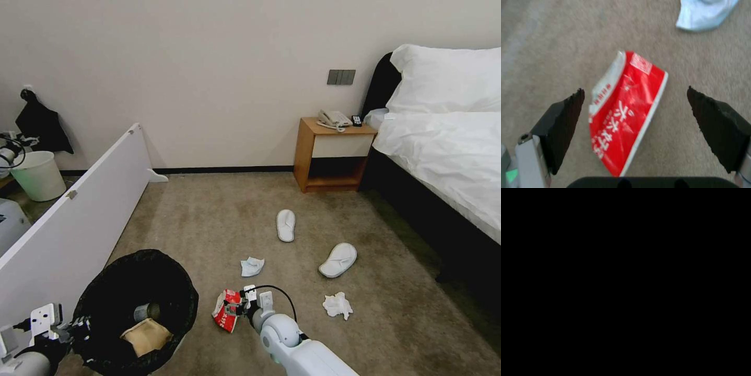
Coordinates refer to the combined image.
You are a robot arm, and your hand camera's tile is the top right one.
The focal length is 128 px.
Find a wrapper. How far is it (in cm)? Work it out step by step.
Pixel: (626, 112)
Opposite edges: (592, 99), (648, 125)
Size in the image = sqrt((648 - 592)**2 + (125 - 99)**2) = 62 px
Real size ~ 9.4 cm
Distance = focal length * real size / size in the image = 128 * 9.4 / 62 = 19.4 cm
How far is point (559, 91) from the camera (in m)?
0.29
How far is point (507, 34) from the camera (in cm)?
39.8
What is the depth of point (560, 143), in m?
0.08
